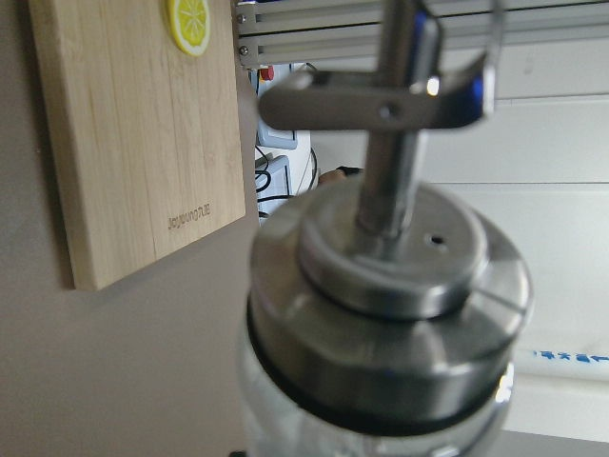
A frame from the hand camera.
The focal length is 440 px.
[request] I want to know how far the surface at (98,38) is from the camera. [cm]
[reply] 26.9 cm
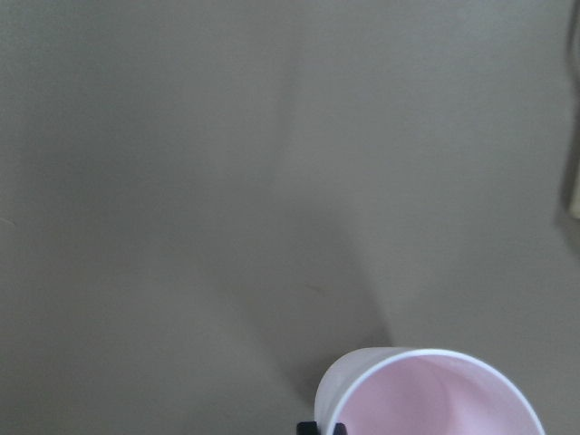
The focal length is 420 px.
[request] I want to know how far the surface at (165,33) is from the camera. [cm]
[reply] 22.9 cm
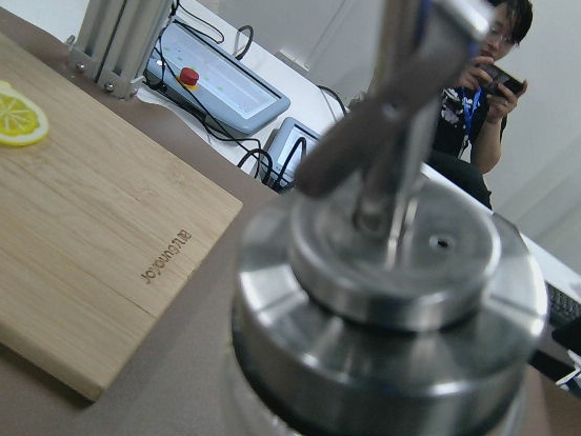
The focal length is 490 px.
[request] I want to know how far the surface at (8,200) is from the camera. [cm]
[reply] 33.2 cm
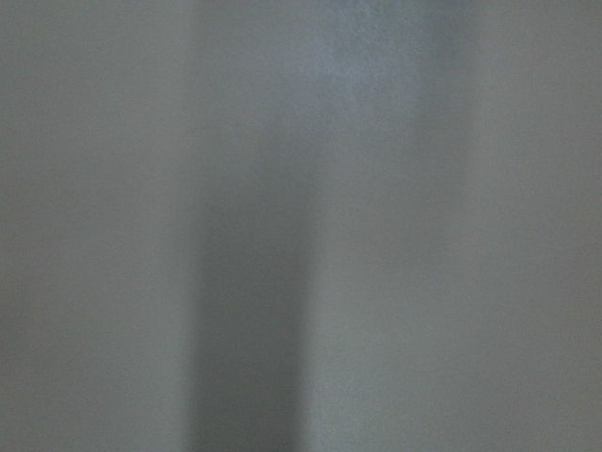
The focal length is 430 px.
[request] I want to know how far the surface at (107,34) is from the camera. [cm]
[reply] 38.5 cm
